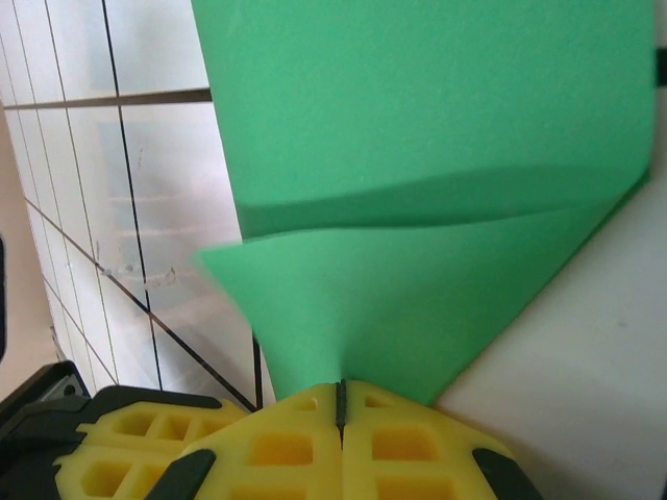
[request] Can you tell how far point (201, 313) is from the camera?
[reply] 15.6 cm
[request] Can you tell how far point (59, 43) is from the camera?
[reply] 22.3 cm
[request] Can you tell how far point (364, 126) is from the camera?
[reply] 7.5 cm
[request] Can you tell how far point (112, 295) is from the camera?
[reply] 25.9 cm
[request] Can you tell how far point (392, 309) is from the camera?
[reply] 7.9 cm
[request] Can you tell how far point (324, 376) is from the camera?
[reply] 10.1 cm
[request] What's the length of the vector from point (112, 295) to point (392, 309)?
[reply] 23.5 cm
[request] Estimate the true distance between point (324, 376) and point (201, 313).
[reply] 7.3 cm
